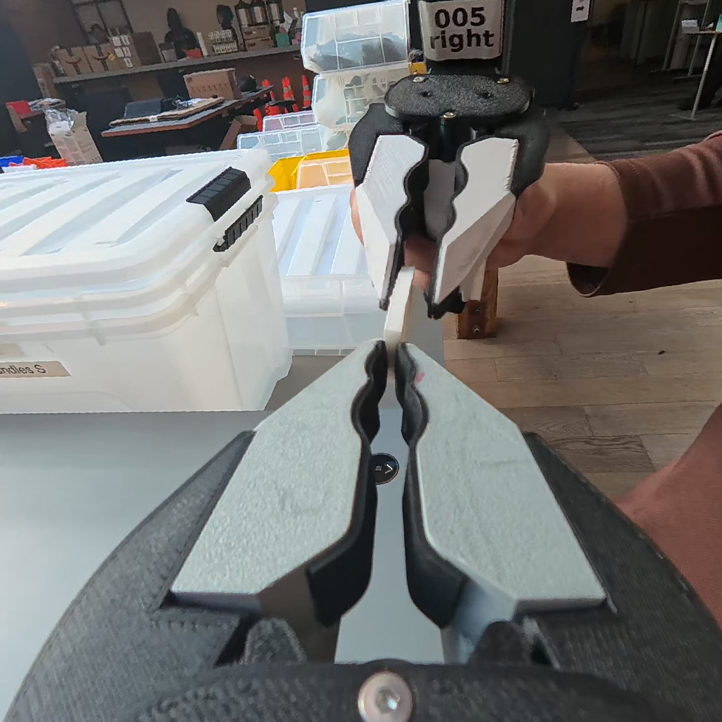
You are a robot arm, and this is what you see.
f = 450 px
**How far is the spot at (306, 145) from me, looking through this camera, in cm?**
Close to 192.3cm.

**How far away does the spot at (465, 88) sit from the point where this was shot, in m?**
The depth is 0.232m.

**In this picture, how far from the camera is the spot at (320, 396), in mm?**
It's 107mm away.

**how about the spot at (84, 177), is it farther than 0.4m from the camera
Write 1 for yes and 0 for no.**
1

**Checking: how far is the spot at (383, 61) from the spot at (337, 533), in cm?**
My estimate is 189.8cm.

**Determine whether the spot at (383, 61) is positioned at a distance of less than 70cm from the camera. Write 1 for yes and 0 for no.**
0

